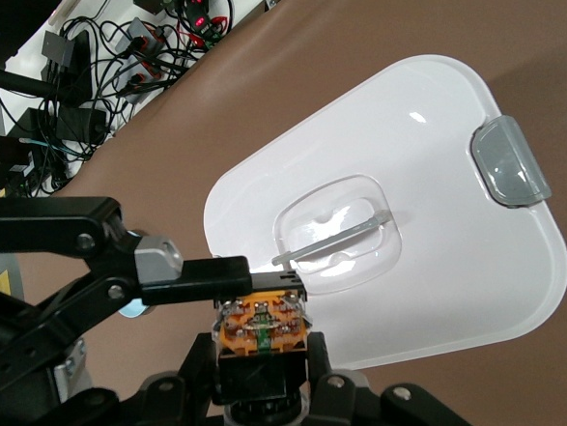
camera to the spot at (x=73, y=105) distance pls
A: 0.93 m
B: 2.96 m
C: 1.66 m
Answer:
A
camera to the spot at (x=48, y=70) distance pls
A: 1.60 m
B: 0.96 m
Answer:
B
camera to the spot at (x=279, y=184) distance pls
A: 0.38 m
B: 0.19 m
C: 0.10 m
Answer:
A
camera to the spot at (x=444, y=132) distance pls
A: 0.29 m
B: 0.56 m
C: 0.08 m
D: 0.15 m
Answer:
A
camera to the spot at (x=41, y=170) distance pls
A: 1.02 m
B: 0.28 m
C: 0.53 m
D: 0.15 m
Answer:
A
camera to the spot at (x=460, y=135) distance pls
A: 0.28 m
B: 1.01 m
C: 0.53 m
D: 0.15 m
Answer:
A
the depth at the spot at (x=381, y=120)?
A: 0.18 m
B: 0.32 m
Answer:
B
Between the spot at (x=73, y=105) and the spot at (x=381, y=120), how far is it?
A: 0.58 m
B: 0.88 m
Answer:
B
